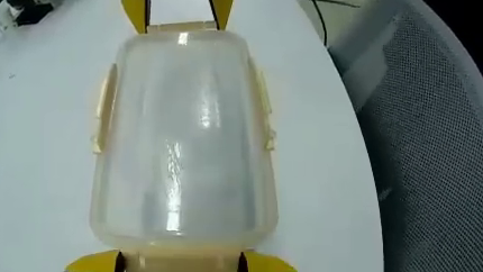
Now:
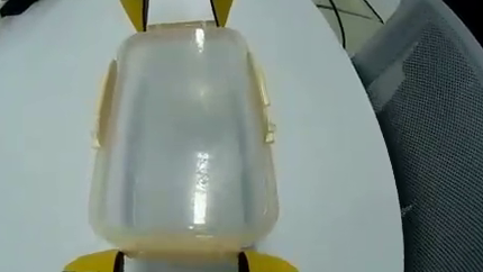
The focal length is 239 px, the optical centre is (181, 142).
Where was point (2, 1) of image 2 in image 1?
[18, 11]
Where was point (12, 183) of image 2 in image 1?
[42, 164]
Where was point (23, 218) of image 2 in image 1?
[51, 190]
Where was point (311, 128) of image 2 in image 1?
[286, 108]
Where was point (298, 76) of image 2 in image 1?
[276, 67]
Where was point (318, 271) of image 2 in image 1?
[293, 225]
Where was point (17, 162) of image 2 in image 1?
[45, 147]
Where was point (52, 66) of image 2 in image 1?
[71, 69]
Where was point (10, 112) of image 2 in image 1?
[37, 108]
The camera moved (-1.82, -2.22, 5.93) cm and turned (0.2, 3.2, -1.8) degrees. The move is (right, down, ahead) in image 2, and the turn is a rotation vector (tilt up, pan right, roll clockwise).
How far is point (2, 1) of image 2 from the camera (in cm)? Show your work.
Same point in image 1: (18, 11)
Lens distortion: too large to triangulate
Depth by eye ≈ 49.7 cm
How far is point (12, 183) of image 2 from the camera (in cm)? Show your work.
Same point in image 1: (42, 164)
Lens distortion: too large to triangulate
Depth by eye ≈ 21.6 cm
